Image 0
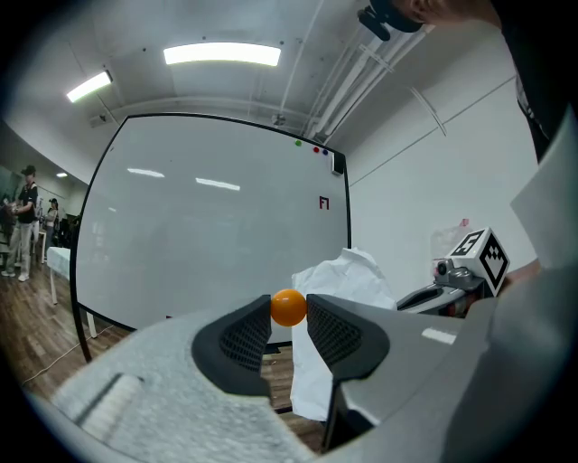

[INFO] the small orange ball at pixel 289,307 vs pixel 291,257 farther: pixel 291,257
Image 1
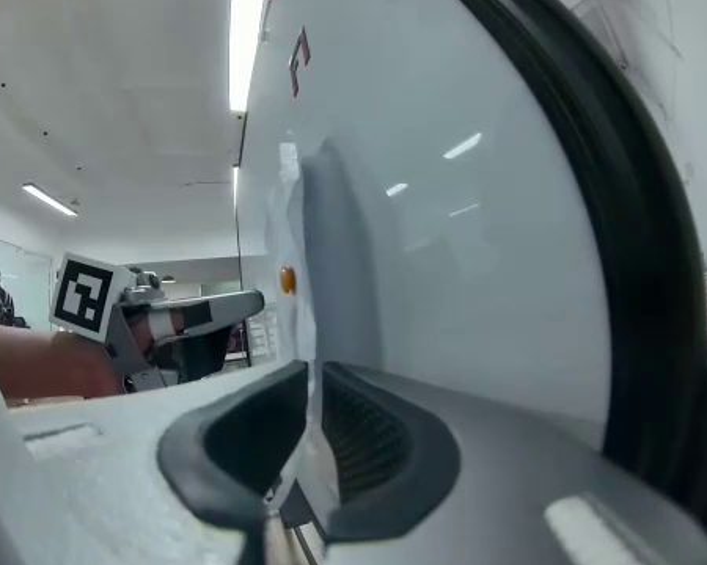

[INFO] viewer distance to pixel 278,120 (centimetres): 24
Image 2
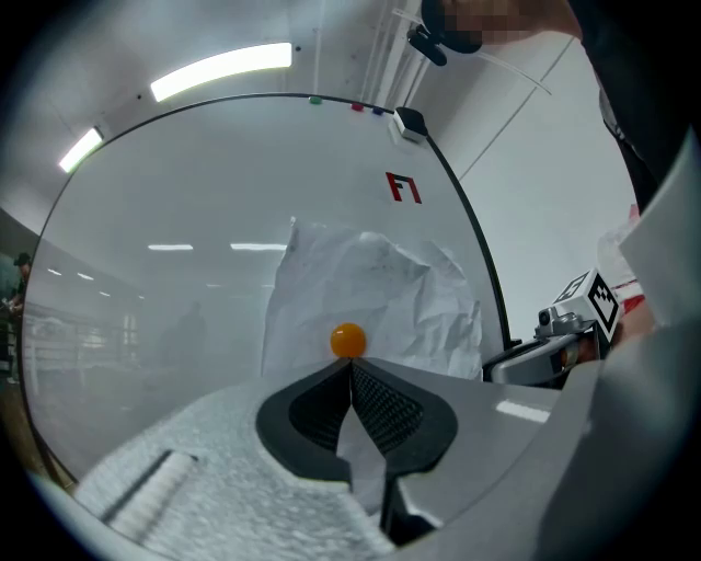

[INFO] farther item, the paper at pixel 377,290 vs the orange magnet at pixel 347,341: paper
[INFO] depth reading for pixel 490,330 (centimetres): 18
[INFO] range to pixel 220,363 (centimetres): 11
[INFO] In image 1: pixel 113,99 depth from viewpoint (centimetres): 150
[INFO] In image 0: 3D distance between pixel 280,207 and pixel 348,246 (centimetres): 35
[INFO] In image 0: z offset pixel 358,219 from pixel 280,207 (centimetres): 103
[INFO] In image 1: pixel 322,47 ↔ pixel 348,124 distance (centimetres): 8
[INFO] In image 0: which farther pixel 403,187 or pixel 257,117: pixel 257,117
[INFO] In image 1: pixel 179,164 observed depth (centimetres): 305
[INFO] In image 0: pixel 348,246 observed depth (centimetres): 59
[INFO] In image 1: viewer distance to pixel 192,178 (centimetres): 347
